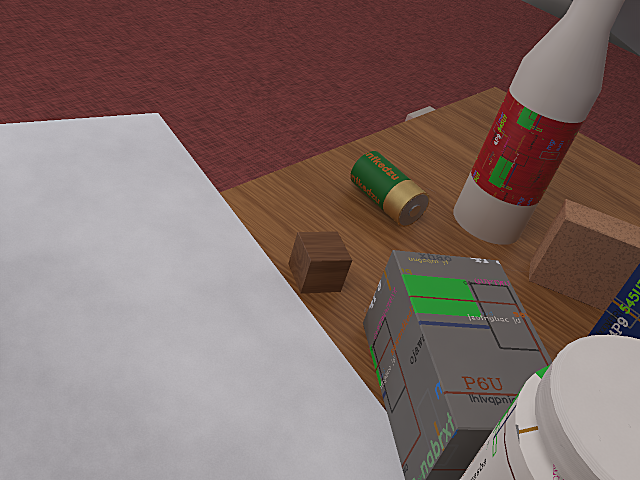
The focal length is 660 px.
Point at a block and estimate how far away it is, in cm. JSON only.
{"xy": [319, 262], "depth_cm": 42.3}
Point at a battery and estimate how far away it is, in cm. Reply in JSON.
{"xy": [389, 188], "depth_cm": 51.8}
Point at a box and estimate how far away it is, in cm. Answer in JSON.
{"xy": [448, 356], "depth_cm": 33.3}
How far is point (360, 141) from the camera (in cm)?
62.2
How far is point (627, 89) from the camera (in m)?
3.672
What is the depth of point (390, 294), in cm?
38.8
